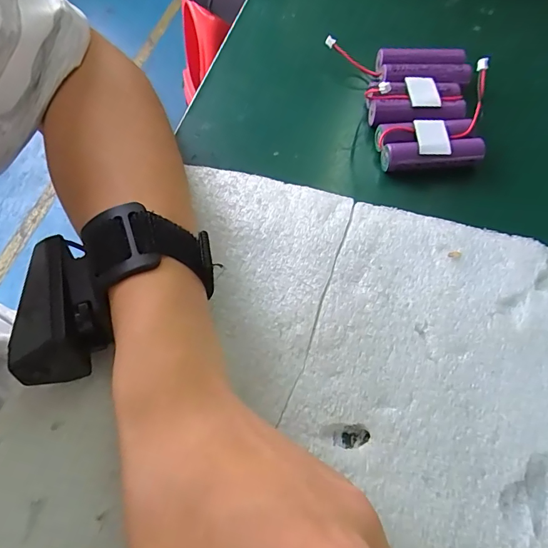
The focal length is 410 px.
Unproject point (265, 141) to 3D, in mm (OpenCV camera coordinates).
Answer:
(-6, -95, 294)

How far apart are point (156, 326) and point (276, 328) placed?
0.08 metres

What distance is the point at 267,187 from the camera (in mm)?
263

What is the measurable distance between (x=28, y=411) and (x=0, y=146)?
0.483 ft

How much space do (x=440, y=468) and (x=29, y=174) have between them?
1348 millimetres

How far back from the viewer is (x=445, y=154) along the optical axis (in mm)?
268

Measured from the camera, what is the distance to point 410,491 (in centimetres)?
18.5

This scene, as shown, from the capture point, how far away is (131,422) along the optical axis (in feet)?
0.45

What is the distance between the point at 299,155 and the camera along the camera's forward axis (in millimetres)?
292

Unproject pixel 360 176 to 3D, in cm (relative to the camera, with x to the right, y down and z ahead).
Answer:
(6.1, -7.0, 29.2)

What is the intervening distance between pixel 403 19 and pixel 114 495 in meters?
0.46

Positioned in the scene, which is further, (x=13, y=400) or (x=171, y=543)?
(x=13, y=400)

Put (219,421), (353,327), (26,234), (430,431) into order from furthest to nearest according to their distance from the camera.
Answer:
(26,234), (353,327), (430,431), (219,421)

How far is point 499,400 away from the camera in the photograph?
0.20m

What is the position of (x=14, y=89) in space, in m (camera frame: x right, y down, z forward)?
(-0.134, -0.095, 0.213)

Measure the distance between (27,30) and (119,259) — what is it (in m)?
0.13

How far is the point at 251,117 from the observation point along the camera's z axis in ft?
1.00

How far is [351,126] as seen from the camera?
0.31 metres

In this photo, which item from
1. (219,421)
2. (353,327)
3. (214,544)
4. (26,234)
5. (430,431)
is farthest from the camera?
(26,234)

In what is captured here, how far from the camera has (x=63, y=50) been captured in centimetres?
21.6

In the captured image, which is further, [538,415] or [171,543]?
[538,415]

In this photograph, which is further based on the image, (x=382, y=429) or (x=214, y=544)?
(x=382, y=429)

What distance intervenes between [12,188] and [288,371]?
50.34 inches
